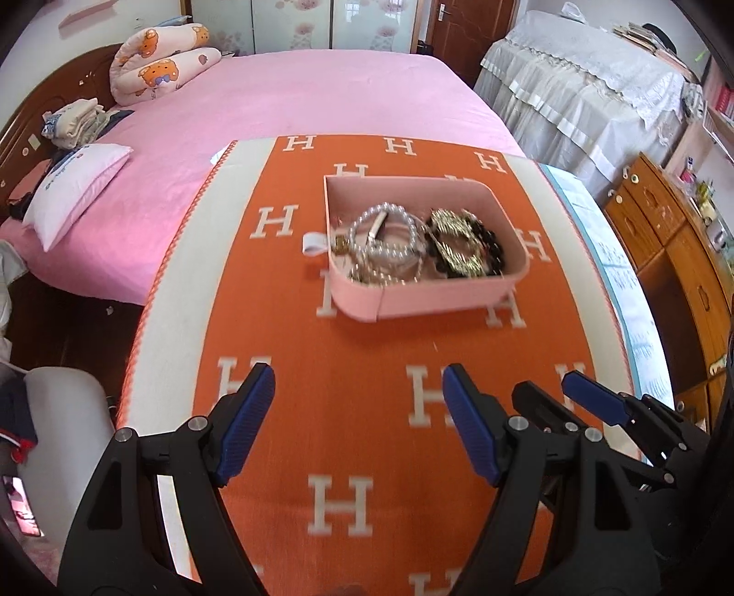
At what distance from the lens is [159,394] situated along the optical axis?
0.581 feet

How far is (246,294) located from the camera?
23.4 cm

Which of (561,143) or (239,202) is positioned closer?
(239,202)

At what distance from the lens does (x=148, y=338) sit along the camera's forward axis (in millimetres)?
201

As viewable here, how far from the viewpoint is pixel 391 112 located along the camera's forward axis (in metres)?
0.72

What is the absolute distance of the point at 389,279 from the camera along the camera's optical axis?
240 millimetres

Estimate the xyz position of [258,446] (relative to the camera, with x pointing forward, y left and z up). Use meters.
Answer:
(0.169, 0.072, -0.112)

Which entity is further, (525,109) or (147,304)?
(525,109)

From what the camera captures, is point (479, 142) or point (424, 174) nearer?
point (424, 174)

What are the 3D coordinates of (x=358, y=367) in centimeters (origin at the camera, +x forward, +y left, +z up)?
(20.7, 0.2, -6.0)

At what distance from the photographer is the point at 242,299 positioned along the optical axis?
9.11 inches

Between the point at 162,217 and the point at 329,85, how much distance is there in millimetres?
779

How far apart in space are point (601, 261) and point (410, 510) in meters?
0.39

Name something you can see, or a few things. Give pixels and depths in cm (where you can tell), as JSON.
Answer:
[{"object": "white pearl necklace", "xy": [385, 239]}, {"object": "gold chain bracelet", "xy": [453, 242]}, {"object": "pink jewelry box", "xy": [440, 300], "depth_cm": 21.7}, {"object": "wooden cabinet", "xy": [678, 256]}, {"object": "pink bed", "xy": [293, 92], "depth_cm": 80.6}]

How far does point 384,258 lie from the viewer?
23.5cm

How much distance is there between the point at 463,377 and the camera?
10.1 centimetres

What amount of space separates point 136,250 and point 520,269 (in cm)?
66.5

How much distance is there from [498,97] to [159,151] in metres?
1.94
